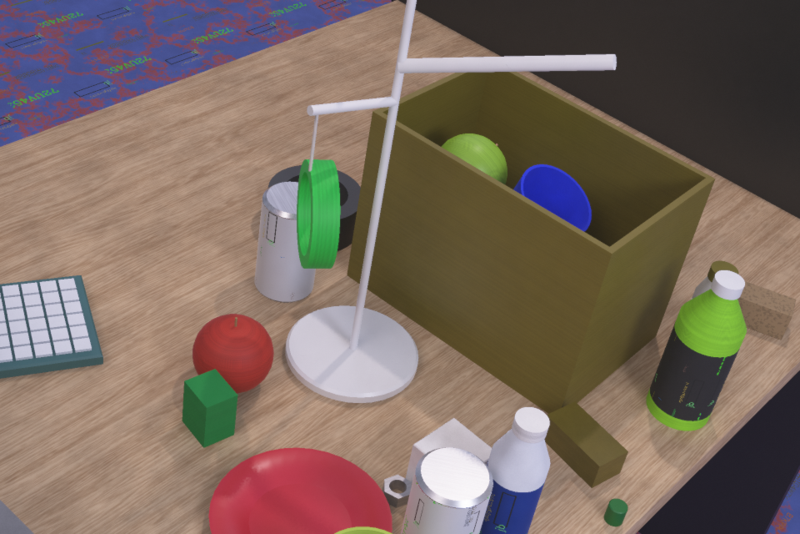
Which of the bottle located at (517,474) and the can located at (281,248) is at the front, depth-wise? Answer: bottle
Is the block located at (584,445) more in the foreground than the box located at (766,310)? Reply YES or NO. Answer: YES
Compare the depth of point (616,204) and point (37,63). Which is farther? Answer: point (37,63)
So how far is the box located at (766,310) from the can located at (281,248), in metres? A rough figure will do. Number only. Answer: 0.6
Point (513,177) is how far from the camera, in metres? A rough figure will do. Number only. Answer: 1.4
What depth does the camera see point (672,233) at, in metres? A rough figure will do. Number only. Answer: 1.2
